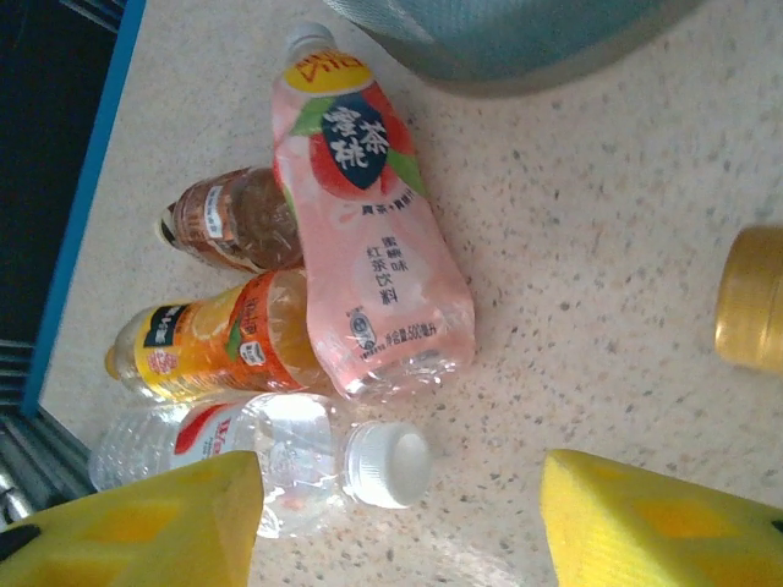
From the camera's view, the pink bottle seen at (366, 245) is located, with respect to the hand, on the left.
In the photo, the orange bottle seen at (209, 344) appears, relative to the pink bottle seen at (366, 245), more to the left.
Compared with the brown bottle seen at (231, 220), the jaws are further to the right in the image.
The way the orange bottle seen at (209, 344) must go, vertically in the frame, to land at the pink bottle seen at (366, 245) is up.
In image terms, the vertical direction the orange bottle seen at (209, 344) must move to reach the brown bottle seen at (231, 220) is up.
